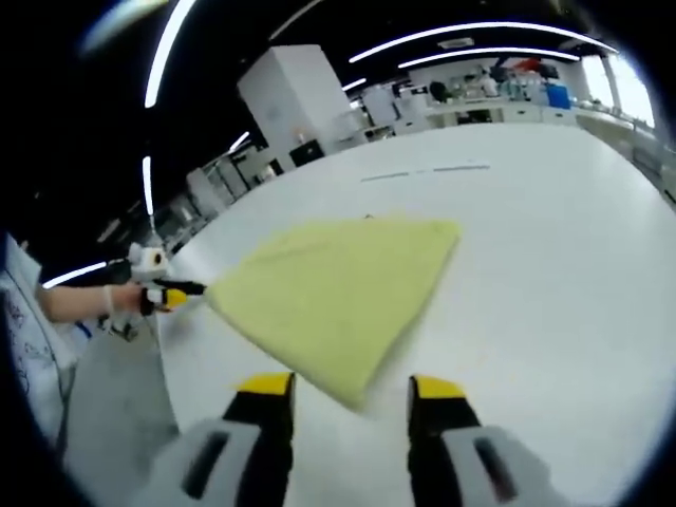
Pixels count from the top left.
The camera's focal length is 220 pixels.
### Camera-to-point at (247,420) range, in cm?
roughly 6.2 cm

### Can you tell how far the point at (536,254) is from the camera, in cm?
roughly 15.1 cm

### From the camera, how far is the point at (389,446), in cm?
roughly 10.1 cm

### What's the distance from my viewpoint to the point at (195,188), in cm?
roughly 449.0 cm

